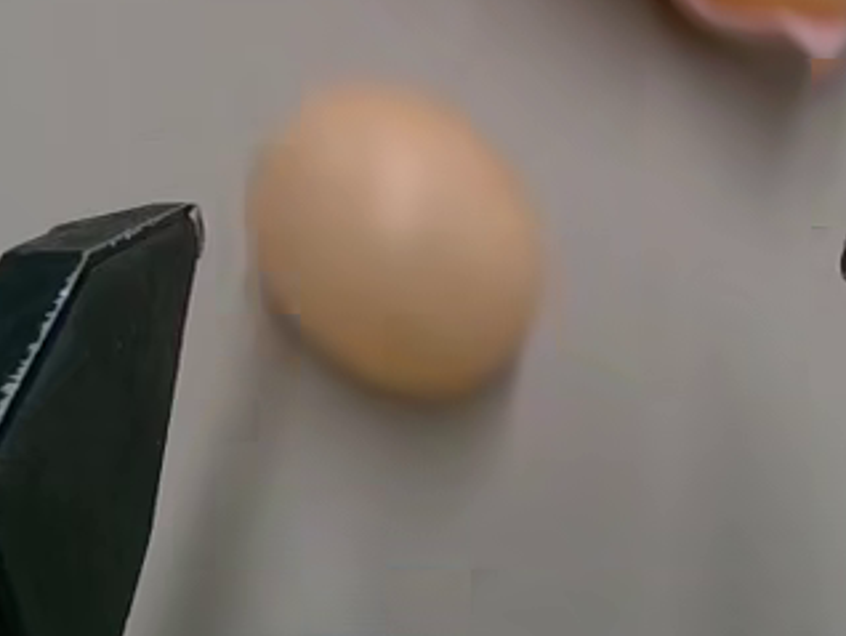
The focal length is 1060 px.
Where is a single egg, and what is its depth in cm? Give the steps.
Position in the image: (397, 238)
Opposite edges: (285, 129), (514, 359)
Size in the image = sqrt((514 - 285)^2 + (359 - 129)^2) = 325 px
Physical size ≈ 4.5 cm
Depth = focal length * physical size / size in the image = 1060 * 4.5 / 325 = 14.7 cm
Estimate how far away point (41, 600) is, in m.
0.06
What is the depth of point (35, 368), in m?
0.06
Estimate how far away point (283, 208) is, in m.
0.14
